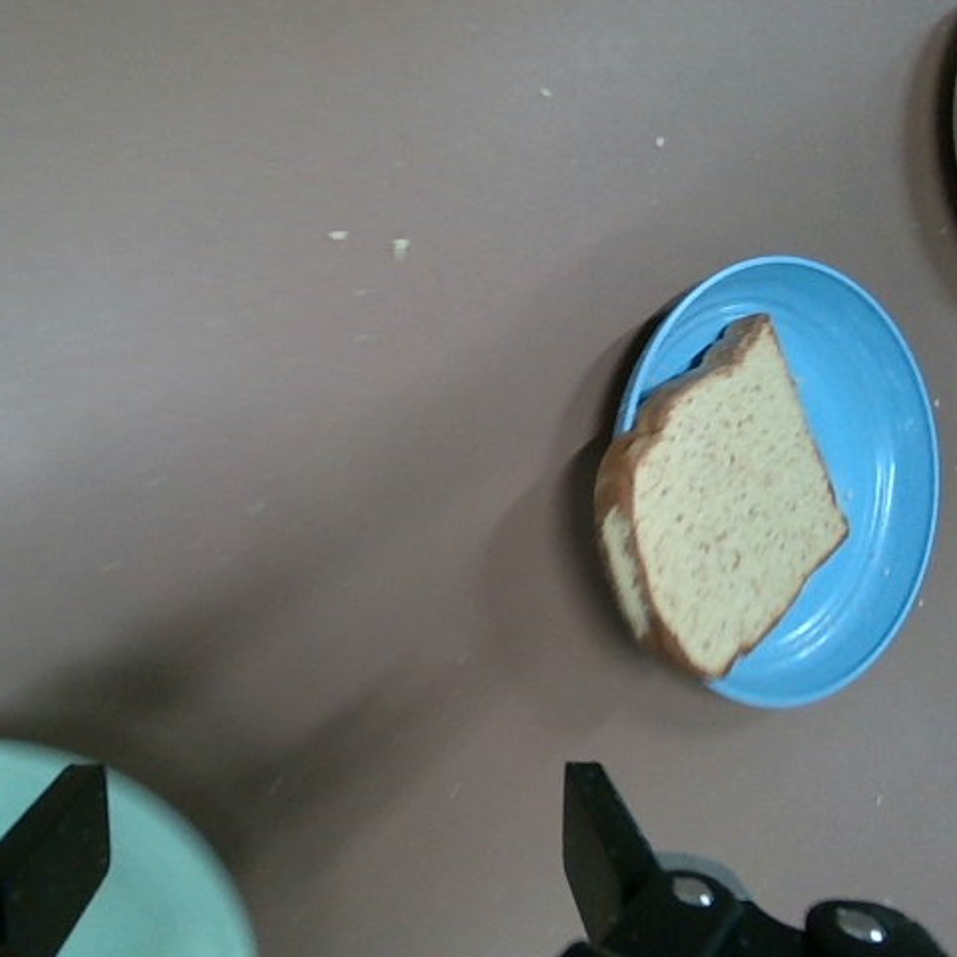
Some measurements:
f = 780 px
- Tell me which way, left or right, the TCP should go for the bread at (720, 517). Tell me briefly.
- Right, judging by the image.
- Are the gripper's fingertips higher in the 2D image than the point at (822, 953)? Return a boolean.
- True.
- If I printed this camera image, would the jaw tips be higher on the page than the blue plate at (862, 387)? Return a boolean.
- False.
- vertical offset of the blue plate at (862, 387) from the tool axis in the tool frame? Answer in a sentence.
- Shift 9.2 centimeters up.
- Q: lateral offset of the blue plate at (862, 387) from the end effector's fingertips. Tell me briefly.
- Just about 24.2 centimeters right.
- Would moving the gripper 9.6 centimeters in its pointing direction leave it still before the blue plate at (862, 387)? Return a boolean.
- True
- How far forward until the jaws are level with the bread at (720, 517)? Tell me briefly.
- Close to 14.5 centimeters.
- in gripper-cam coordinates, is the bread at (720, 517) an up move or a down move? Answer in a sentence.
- Go up.
